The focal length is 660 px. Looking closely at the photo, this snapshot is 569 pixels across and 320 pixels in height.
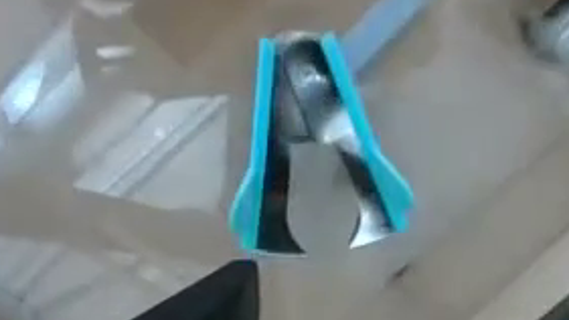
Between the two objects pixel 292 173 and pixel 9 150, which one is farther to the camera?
pixel 9 150

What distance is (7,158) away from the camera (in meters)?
0.185

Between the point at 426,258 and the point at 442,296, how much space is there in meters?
0.017

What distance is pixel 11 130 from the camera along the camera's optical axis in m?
0.182

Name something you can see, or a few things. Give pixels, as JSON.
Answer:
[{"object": "blue stapler remover", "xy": [262, 161]}]

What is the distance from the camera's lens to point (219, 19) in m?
0.173

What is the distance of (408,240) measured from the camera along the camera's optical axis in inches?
7.92

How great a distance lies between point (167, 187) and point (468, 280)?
0.100 m

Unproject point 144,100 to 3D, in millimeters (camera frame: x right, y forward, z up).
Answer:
(-36, 180, 16)

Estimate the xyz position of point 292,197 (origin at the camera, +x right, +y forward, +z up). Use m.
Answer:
(0.003, 0.164, -0.009)

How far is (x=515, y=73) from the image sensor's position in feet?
0.596

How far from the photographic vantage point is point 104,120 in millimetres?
182

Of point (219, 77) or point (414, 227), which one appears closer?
point (219, 77)

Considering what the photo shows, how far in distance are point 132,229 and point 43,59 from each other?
52mm

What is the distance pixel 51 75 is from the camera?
17.7 centimetres

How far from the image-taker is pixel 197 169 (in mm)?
188

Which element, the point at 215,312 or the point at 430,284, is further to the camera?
the point at 430,284
